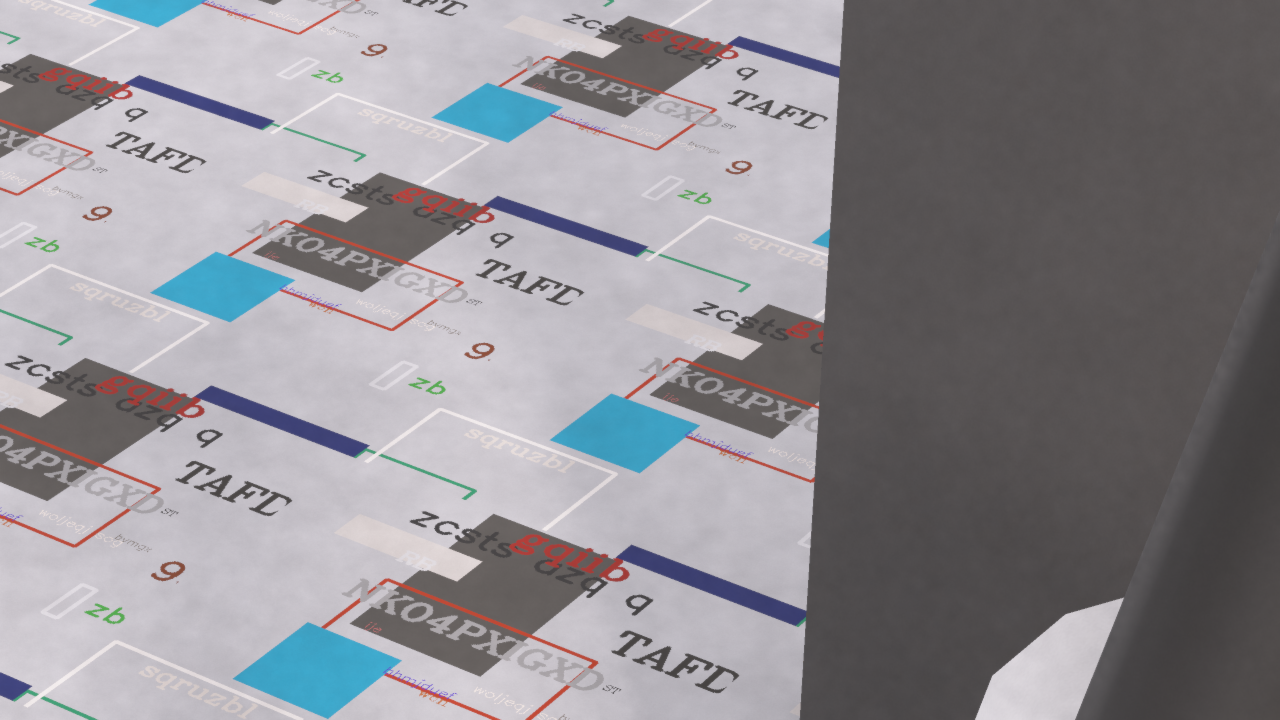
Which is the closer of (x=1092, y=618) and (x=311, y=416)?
(x=1092, y=618)

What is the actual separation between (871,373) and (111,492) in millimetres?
935

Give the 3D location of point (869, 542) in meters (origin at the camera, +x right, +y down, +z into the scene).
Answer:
(0.108, 0.086, 1.869)

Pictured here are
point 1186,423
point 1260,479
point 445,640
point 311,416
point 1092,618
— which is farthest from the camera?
point 311,416

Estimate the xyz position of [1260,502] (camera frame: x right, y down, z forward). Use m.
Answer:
(0.110, 0.025, 0.701)

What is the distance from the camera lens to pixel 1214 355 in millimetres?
1715

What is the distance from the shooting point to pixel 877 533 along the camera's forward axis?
6.114 feet

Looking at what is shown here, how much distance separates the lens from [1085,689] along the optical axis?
0.784 m

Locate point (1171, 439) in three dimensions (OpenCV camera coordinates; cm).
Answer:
(23.5, 3.5, 174.6)

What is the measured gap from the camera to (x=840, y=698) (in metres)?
1.920

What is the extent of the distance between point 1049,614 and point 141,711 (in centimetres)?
77.9

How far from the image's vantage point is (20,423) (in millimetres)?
2709

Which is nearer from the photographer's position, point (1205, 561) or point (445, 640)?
point (1205, 561)

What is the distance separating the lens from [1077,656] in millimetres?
795

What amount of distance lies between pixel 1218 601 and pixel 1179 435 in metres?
1.040

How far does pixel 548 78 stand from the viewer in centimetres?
319.4

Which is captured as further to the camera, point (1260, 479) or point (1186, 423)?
point (1186, 423)

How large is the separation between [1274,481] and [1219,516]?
0.017 m

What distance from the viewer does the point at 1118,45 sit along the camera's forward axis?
1676mm

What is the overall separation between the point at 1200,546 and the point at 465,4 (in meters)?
2.627

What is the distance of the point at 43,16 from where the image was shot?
3.266m

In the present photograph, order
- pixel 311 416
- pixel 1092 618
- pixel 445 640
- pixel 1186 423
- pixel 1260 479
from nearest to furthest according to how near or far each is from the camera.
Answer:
1. pixel 1260 479
2. pixel 1092 618
3. pixel 1186 423
4. pixel 445 640
5. pixel 311 416

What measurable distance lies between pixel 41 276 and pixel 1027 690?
2.153 metres
